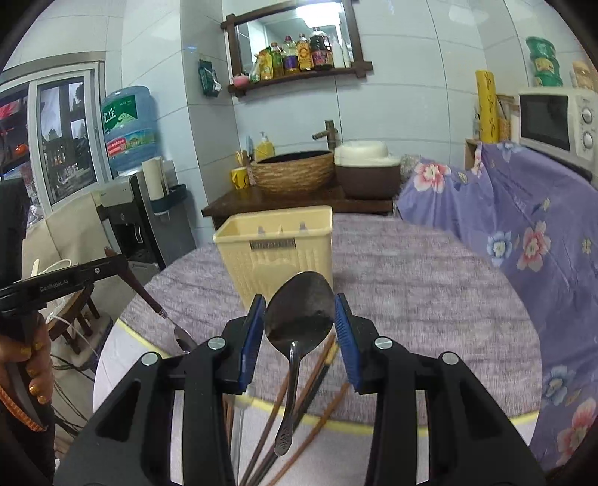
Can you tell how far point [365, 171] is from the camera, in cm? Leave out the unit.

69.4

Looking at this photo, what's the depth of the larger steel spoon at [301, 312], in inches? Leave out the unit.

4.5

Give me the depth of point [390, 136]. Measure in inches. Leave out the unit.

41.0

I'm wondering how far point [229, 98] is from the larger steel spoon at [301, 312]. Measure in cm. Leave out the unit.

136.8

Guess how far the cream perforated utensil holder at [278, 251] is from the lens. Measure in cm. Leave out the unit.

26.3

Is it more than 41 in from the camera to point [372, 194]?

Nope

